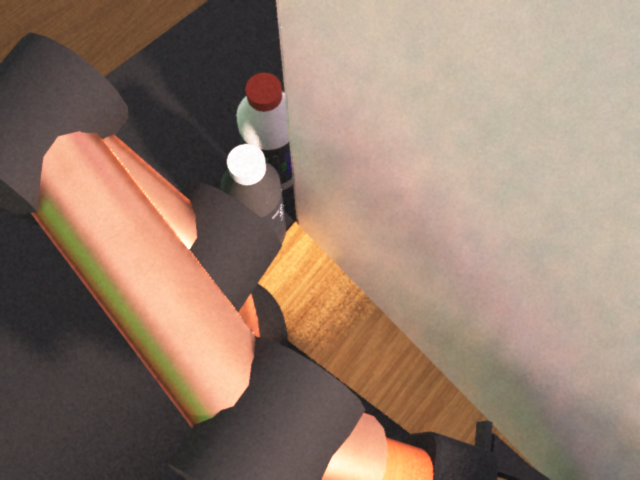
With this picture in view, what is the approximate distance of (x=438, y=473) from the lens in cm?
65.8

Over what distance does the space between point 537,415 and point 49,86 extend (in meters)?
0.425

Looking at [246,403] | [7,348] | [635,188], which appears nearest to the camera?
[635,188]

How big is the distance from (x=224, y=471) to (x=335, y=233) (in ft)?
1.089

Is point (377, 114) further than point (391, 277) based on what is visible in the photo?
No

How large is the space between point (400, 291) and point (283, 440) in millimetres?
273

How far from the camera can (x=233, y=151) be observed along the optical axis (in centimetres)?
80.0

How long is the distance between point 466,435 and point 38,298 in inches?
16.10

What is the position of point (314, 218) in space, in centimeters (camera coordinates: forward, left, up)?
(87.5, 0.5, 1.9)

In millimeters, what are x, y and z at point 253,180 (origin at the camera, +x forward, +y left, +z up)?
(798, 54, 48)

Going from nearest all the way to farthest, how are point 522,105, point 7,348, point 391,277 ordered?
1. point 522,105
2. point 391,277
3. point 7,348

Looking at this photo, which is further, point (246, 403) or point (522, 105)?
point (246, 403)

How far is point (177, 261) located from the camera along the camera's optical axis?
1.979 feet

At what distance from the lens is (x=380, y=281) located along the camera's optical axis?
2.765 ft

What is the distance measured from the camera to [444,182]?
1.933 ft

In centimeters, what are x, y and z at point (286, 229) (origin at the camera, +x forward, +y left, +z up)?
(93.8, 3.2, 1.0)

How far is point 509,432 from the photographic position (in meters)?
0.840

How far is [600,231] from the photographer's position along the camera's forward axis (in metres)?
0.478

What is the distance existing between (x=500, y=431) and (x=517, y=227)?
0.358 m

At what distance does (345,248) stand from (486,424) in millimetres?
213

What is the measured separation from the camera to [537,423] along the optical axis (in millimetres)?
761

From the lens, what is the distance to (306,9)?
22.81 inches
